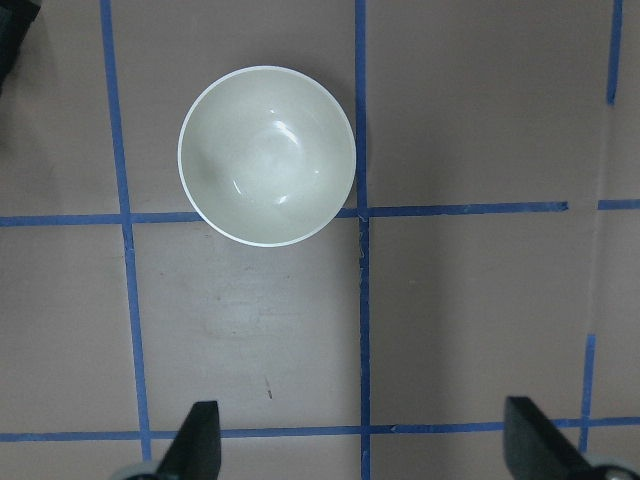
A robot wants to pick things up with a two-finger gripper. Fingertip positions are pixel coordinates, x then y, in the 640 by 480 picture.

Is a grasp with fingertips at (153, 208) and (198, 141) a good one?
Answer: No

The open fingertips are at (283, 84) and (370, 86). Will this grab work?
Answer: No

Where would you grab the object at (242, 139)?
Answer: [[283, 177], [356, 194]]

